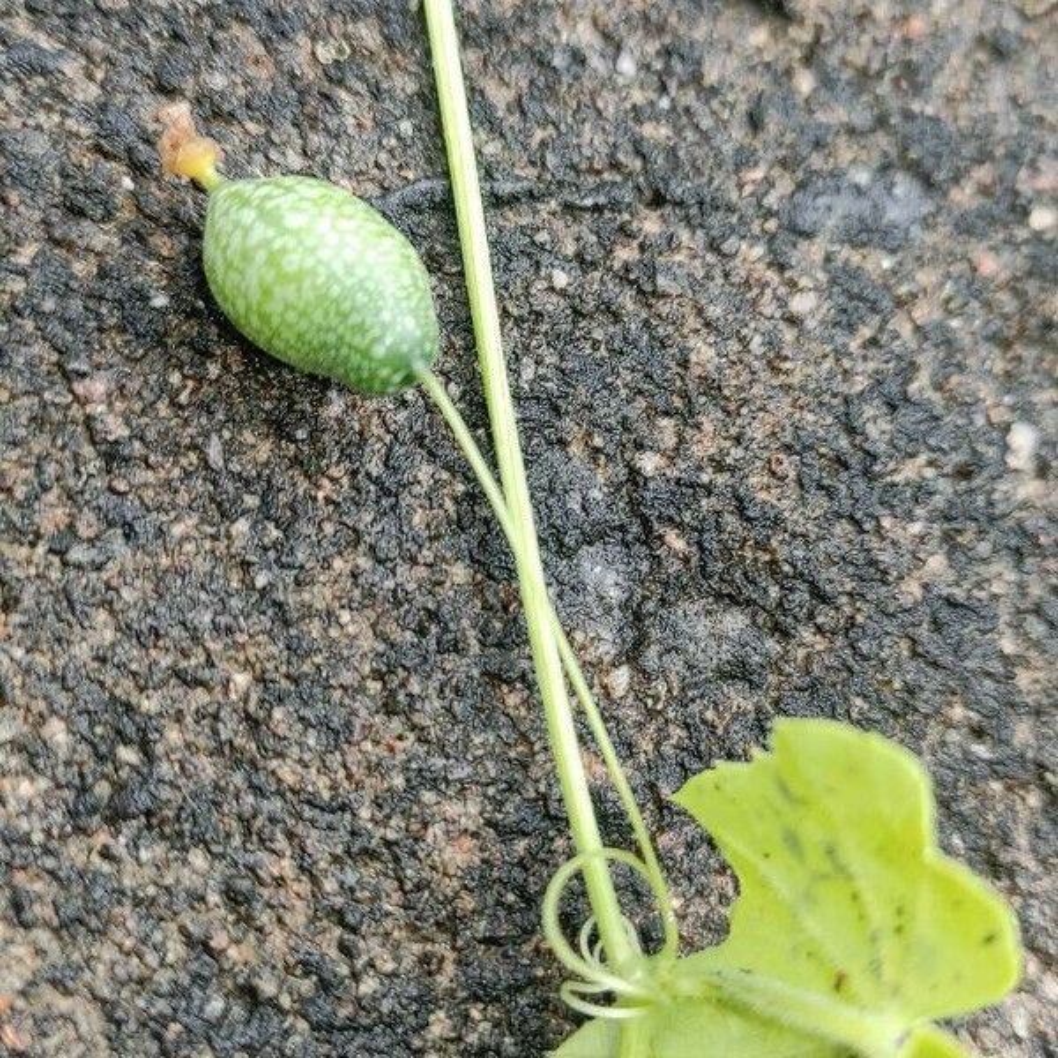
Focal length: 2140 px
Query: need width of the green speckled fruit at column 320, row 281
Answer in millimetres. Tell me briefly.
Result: The green speckled fruit at column 320, row 281: about 16 mm.
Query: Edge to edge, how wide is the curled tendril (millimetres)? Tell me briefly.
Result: Somewhere near 10 mm.
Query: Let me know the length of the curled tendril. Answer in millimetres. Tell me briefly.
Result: 15 mm, roughly.
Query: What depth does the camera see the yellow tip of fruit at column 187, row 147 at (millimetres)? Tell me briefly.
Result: Roughly 201 mm from the viewpoint.
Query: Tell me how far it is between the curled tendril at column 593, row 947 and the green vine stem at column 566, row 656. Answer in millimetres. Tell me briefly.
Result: About 27 mm apart.
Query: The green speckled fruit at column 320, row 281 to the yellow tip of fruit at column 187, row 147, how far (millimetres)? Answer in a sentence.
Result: They're about 25 mm apart.
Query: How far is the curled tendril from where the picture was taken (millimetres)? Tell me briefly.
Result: 196 mm or so.
